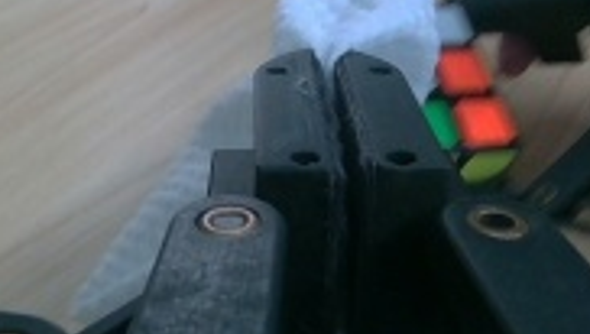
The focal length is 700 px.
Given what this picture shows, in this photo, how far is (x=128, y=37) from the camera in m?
0.297

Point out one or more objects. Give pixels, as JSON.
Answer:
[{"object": "white wipe", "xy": [364, 4]}]

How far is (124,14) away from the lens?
12.02 inches

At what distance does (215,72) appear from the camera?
296 mm

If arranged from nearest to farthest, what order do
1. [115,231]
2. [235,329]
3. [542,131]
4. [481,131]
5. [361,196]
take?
[235,329] < [361,196] < [481,131] < [115,231] < [542,131]

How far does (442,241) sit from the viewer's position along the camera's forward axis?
0.240ft

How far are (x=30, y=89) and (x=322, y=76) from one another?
0.200 meters

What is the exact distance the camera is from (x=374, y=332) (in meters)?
0.084

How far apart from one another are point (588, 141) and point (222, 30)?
166 millimetres

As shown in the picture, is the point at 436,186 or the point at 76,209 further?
the point at 76,209

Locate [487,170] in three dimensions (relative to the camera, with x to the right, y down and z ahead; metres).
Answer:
(0.056, 0.000, 0.211)

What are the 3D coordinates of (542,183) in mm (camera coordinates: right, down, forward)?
(71, 4, 208)

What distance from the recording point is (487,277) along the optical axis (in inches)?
2.56

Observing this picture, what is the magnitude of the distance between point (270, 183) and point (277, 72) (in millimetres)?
25

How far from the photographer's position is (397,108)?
89 mm

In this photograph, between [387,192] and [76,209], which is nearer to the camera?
[387,192]

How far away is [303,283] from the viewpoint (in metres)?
0.082

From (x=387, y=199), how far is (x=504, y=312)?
0.020m
